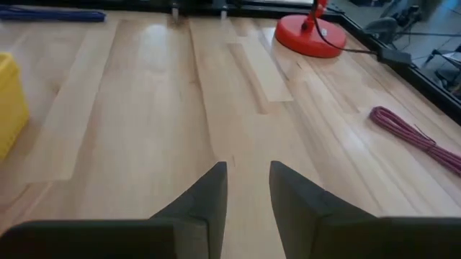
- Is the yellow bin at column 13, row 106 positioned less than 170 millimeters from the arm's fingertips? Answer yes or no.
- no
